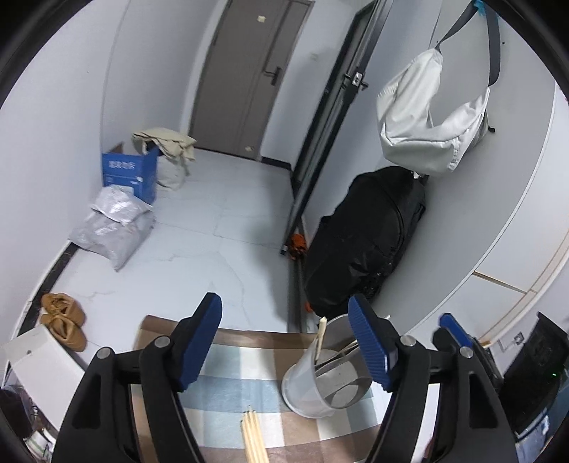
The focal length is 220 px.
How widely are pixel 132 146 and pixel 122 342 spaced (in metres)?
1.24

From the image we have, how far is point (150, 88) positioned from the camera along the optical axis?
3.380 ft

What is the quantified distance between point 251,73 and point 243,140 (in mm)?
767

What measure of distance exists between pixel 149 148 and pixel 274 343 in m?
1.40

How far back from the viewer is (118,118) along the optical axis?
2.726ft

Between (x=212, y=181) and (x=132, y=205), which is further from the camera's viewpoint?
(x=212, y=181)

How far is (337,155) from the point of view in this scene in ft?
3.48

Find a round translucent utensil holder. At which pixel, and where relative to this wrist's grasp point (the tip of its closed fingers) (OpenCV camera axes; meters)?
(325,378), offset (0.058, 0.151, 0.127)

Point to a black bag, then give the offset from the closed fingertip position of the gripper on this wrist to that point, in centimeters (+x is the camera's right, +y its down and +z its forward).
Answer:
[366, 239], offset (19.1, -4.3, 35.1)

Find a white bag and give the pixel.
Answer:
[430,125]

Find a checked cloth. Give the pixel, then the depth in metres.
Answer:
[228, 399], 0.276 metres

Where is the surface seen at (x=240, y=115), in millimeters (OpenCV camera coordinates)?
(-457, -1339, 2008)

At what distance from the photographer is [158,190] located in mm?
1348

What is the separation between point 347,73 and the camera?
0.67 metres

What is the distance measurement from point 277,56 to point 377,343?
2.43 metres

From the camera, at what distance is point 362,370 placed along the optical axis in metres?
0.27

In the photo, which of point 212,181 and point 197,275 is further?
point 212,181

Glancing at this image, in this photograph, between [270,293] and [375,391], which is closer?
[375,391]

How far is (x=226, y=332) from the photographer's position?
1.218 feet

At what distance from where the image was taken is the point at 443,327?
0.14 metres

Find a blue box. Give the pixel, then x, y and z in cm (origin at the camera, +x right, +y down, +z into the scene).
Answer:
(130, 175), at (-81.5, -35.9, 91.2)

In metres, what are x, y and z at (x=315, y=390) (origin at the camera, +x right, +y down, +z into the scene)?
(0.037, 0.177, 0.219)
